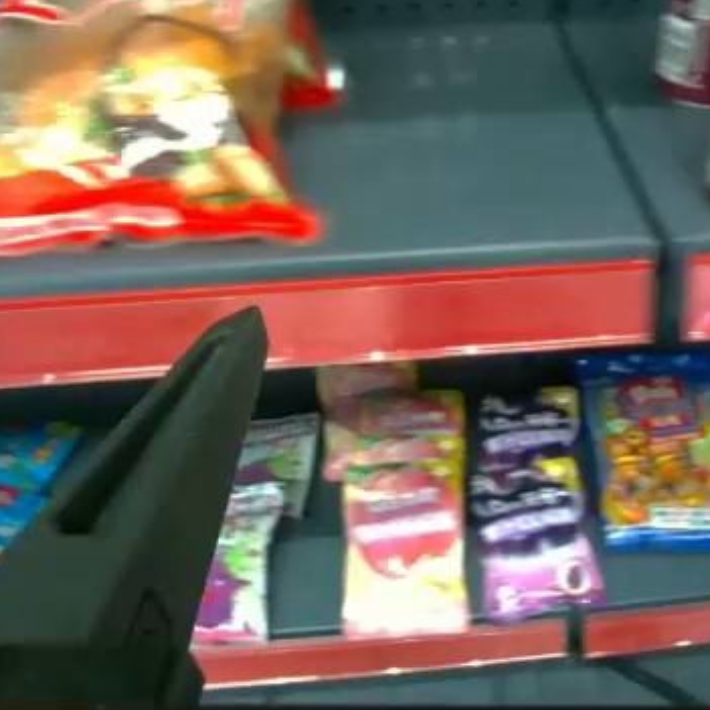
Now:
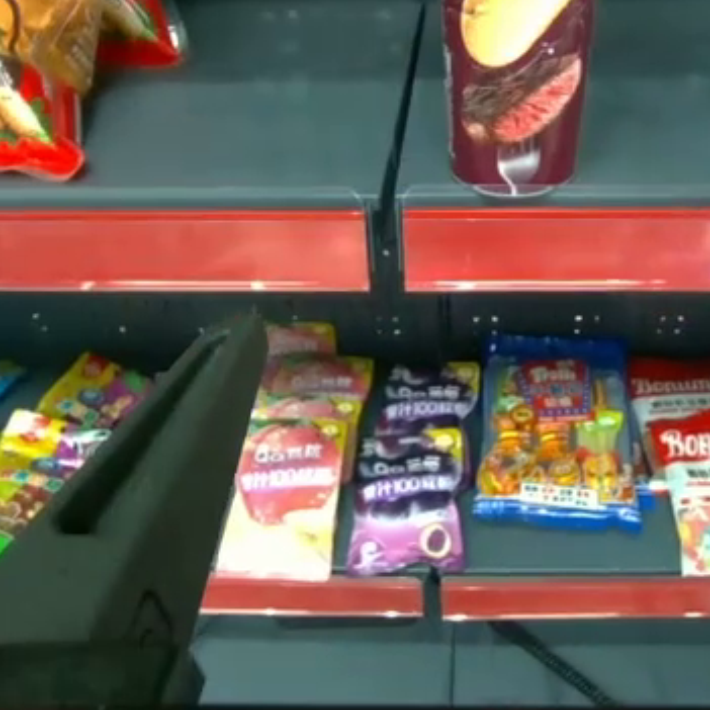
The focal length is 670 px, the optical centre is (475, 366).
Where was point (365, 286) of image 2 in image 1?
[649, 336]
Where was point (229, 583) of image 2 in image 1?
[362, 644]
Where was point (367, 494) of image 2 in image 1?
[490, 535]
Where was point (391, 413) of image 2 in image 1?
[493, 446]
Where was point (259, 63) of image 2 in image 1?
[426, 98]
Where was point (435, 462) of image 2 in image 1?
[551, 494]
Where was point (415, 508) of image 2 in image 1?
[545, 545]
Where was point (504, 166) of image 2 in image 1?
out of view
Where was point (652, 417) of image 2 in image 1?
out of view
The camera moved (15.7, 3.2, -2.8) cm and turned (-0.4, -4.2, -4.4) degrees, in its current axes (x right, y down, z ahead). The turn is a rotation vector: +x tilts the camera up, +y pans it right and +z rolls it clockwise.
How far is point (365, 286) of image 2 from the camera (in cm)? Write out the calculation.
In image 1: (649, 336)
Lens distortion: small
With the camera's turn undone = (649, 336) rotated by (0.4, 4.2, 4.4) degrees = (705, 346)
Shift in x = 705 - 365 = 340 px
Pixels from centre = 705 - 475 = 230 px
Depth = (focal length * move right - pixels from centre * move ahead) / shift = (670 * 15.7 - 230 * (-2.8)) / 340 = (10519 - (-644)) / 340 = 11163 / 340 = 32.8 cm
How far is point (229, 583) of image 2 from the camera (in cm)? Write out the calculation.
In image 1: (362, 644)
Lens distortion: small
With the camera's turn undone = (362, 644) rotated by (0.4, 4.2, 4.4) degrees = (392, 628)
Shift in x = 392 - 229 = 163 px
Pixels from centre = 392 - 475 = -83 px
Depth = (focal length * move right - pixels from centre * move ahead) / shift = (670 * 15.7 - (-83) * (-2.8)) / 163 = (10519 - 232.4) / 163 = 10286.6 / 163 = 63.1 cm
